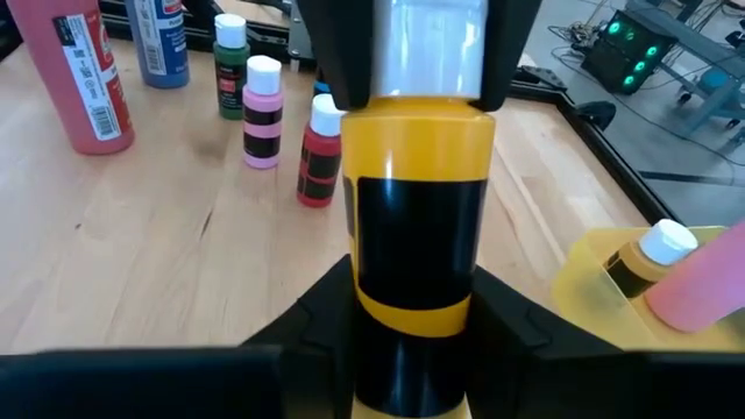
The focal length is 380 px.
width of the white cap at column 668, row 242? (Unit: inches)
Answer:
1.3 in
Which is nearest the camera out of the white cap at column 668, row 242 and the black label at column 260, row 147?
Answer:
the white cap
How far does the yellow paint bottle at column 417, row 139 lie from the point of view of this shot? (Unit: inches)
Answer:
2.7 in
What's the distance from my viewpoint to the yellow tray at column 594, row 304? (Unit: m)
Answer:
0.282 m
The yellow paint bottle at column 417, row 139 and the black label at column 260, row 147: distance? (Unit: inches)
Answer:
11.7 in
